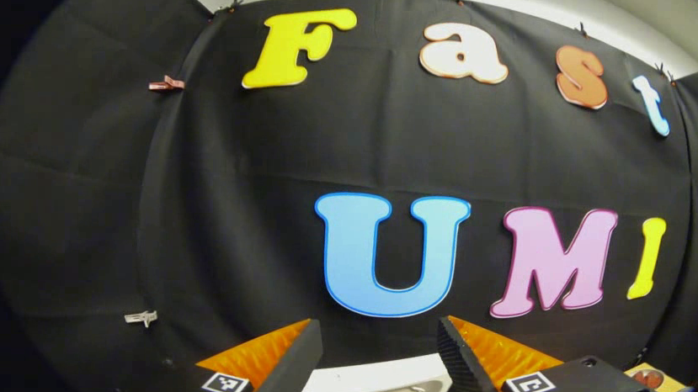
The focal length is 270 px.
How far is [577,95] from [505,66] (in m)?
0.231

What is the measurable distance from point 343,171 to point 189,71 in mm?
640

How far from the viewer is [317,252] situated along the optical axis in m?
0.564

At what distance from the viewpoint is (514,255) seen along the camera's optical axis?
1.637 ft

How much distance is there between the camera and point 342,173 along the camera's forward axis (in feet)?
1.878

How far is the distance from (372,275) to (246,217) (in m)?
0.319

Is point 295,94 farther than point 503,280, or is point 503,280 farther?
point 295,94

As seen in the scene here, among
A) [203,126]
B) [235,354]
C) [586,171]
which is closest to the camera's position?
[235,354]

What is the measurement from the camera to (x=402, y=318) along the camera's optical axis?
52.4 centimetres

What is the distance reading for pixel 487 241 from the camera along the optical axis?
0.516m

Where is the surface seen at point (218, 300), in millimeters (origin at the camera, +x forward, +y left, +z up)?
(577, 336, -295)

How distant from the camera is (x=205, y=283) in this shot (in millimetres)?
587

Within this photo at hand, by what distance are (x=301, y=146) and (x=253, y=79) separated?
0.272 meters

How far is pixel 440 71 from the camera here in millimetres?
561

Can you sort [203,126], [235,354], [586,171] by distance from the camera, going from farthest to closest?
[203,126] > [586,171] > [235,354]

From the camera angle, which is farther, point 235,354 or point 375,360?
point 375,360

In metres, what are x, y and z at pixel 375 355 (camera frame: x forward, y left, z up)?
(0.520, -0.052, -0.419)

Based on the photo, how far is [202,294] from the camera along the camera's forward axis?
0.585m

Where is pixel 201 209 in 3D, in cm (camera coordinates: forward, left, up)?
(60.0, 36.9, -3.7)

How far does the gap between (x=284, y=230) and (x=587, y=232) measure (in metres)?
0.723

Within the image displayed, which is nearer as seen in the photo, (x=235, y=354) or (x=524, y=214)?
(x=235, y=354)

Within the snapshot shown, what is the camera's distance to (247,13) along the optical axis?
0.679 meters

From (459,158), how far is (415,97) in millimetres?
191
